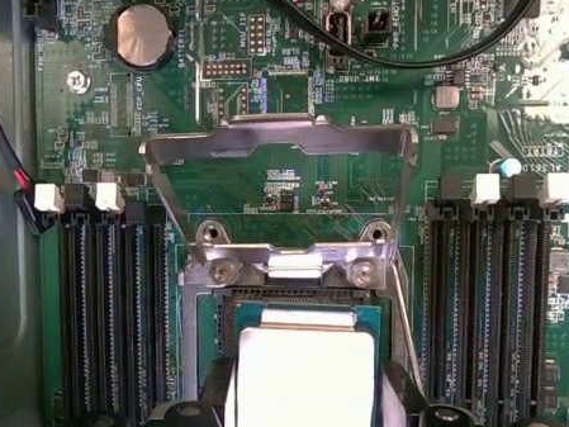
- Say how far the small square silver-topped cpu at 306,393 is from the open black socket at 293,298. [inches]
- 1.4 inches or so.
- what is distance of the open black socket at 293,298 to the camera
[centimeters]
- Its depth is about 16.4 centimeters.
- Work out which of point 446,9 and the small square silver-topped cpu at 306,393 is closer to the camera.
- The small square silver-topped cpu at 306,393.
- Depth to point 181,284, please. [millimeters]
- 168 millimeters, roughly.
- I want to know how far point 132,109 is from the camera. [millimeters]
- About 172 millimeters.
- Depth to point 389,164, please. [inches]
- 6.5 inches from the camera.
